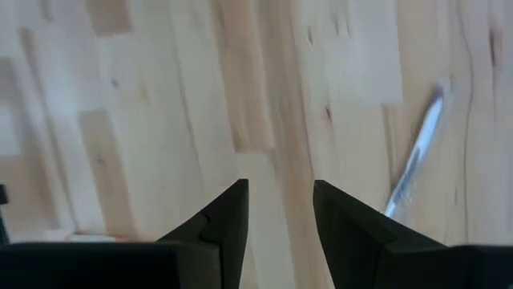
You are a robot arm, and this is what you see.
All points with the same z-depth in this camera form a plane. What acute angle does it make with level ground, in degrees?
12°

